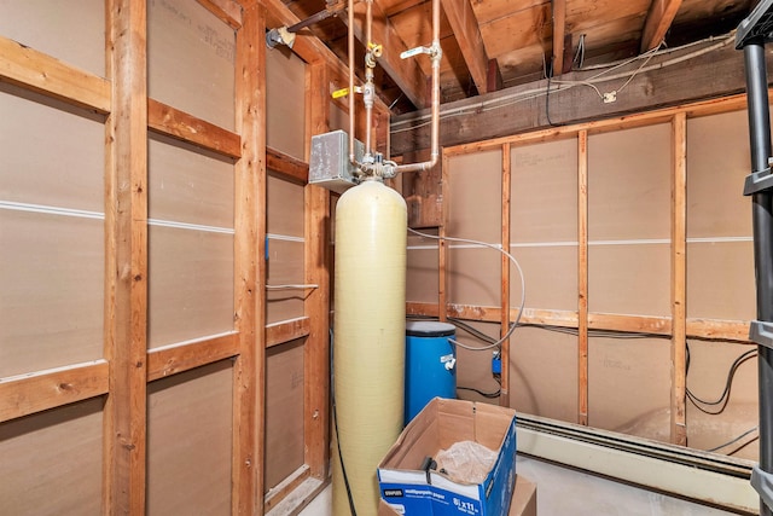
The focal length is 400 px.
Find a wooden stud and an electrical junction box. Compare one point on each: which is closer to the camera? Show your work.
Wooden stud: pixel (318, 296), depth ≈ 187.7 cm
Electrical junction box: pixel (333, 161), depth ≈ 155.7 cm
Comparison: 155.7 < 187.7
Closer: electrical junction box
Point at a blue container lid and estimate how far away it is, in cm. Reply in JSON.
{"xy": [429, 329], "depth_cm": 186.3}
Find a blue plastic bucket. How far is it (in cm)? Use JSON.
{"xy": [429, 364], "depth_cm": 179.6}
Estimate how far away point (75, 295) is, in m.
1.128
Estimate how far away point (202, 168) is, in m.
1.424
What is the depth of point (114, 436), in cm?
117.6
